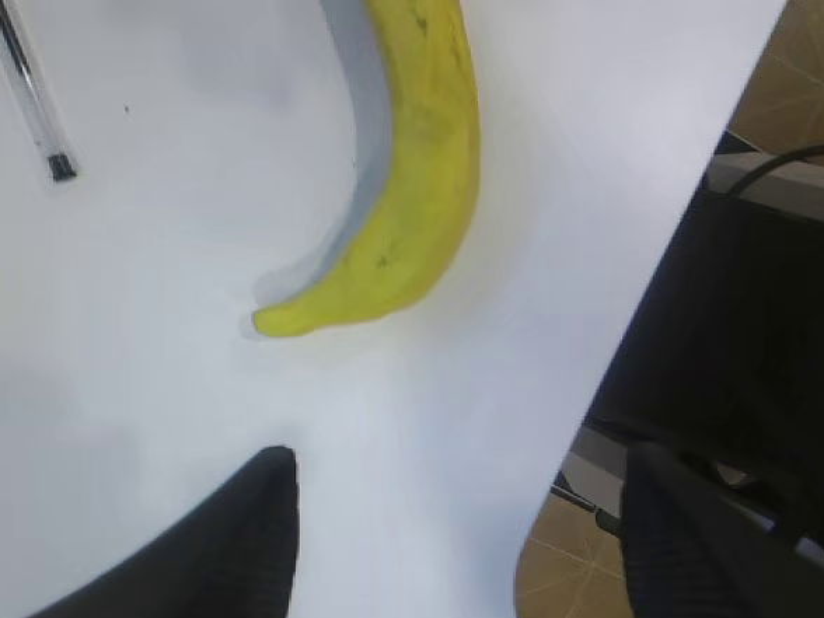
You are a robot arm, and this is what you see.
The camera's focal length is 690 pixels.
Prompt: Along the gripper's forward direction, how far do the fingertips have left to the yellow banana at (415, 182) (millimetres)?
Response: 146

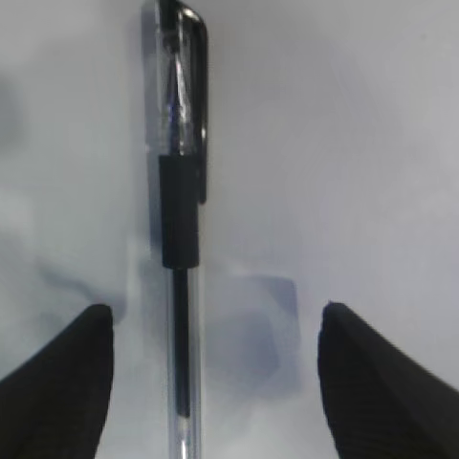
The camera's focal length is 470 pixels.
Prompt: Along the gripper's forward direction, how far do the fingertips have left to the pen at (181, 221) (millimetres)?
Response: 13

